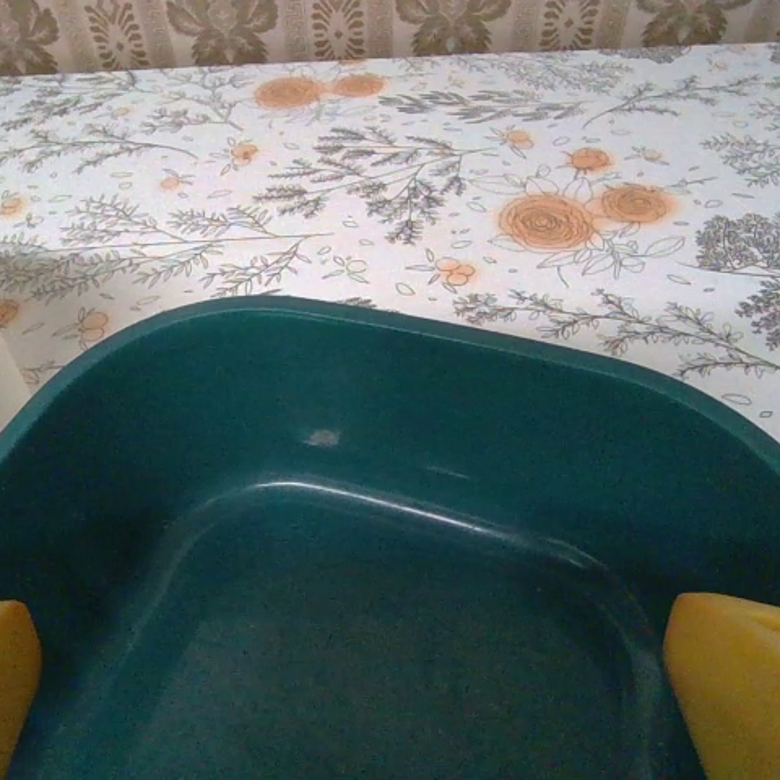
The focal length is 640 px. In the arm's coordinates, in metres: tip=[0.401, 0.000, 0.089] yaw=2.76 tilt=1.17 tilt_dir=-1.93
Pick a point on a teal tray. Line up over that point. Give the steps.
Teal tray: pixel (309, 540)
Where the gripper would land: (370, 748)
Error right in the picture ~ -0.015 m
Error up in the picture ~ 0.052 m
Picture right, in the arm's axes = (cos(yaw), sin(yaw)) = (cos(2.76), sin(2.76)) = (-0.928, 0.372)
Picture up, in the arm's axes = (-sin(yaw), cos(yaw)) = (-0.372, -0.928)
Move = error right * picture right + error up * picture up = -0.015 * (-0.928, 0.372) + 0.052 * (-0.372, -0.928) = (-0.005, -0.054) m
New position = tip + move = (0.401, 0.000) + (-0.005, -0.054) = (0.396, -0.054) m
Length of the move = sqrt((-0.005)**2 + (-0.054)**2) = 0.054 m
Already lined up (within 0.02 m)? 0.054 >= 0.02, so no
